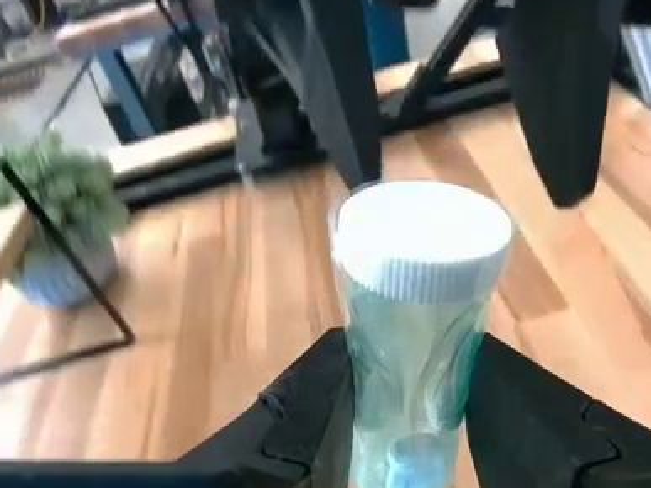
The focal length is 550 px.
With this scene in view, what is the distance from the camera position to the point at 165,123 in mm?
1936

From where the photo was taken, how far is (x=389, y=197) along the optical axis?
0.309 feet

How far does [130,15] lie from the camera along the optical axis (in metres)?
1.549

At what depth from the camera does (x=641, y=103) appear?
21.08 inches

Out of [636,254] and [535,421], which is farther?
[636,254]

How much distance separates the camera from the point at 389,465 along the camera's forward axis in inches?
4.05

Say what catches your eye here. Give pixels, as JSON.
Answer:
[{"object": "pale green see-through medicine bottle", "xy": [412, 342]}]

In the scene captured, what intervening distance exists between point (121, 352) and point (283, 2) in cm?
39.4

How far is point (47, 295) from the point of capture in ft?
1.680

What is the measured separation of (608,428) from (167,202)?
62.0 centimetres

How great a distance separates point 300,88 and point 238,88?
1.594ft

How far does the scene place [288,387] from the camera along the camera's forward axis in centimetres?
7.7

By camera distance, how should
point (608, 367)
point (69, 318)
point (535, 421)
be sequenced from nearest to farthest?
1. point (535, 421)
2. point (608, 367)
3. point (69, 318)

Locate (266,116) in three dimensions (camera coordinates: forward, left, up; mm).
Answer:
(602, 63, 137)

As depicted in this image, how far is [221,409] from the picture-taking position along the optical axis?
386 mm

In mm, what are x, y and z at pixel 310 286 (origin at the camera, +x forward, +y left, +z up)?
(462, 12, -36)

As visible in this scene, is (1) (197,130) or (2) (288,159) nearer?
(2) (288,159)

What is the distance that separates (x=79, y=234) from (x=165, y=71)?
67.34 inches
